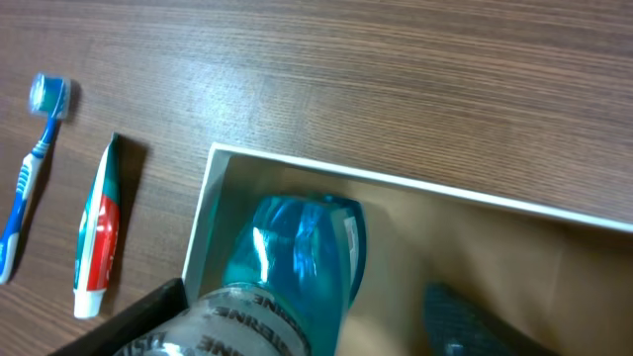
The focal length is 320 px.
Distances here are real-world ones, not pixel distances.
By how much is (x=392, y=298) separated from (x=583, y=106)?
0.552 ft

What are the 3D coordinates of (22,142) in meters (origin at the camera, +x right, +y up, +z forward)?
(-0.259, 0.030, 0.283)

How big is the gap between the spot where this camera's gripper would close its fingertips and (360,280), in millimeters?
129

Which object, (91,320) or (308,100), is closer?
(308,100)

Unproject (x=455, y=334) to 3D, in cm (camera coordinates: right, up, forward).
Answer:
(3.4, -3.8, 7.7)

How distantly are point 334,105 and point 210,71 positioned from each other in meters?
0.102

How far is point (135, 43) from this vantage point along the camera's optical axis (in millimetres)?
264

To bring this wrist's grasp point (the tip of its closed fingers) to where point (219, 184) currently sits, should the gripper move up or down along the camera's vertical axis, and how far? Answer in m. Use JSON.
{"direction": "up", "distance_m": 0.032}

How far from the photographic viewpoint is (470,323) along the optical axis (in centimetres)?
6.9

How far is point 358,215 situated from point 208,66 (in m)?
0.161

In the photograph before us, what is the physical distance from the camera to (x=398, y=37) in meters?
0.220

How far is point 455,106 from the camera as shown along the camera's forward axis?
0.688ft

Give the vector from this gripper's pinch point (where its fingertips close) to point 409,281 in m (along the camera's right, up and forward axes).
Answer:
(0.063, -0.033, 0.115)

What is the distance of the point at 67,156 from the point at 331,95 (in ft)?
0.758

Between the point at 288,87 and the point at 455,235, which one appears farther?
the point at 288,87

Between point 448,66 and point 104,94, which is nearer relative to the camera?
point 448,66

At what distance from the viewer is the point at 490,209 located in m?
0.201

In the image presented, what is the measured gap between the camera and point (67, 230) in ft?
0.878

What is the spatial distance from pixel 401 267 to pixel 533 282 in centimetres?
7.9

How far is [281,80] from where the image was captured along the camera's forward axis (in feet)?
0.773

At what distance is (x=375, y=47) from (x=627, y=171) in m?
0.170

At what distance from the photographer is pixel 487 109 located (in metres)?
0.206

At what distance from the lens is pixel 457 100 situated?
21.0 centimetres

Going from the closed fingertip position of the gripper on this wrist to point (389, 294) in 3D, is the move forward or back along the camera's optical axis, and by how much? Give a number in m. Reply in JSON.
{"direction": "forward", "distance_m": 0.117}

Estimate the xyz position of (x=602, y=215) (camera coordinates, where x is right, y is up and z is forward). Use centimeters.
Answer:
(17.2, -2.3, 18.9)
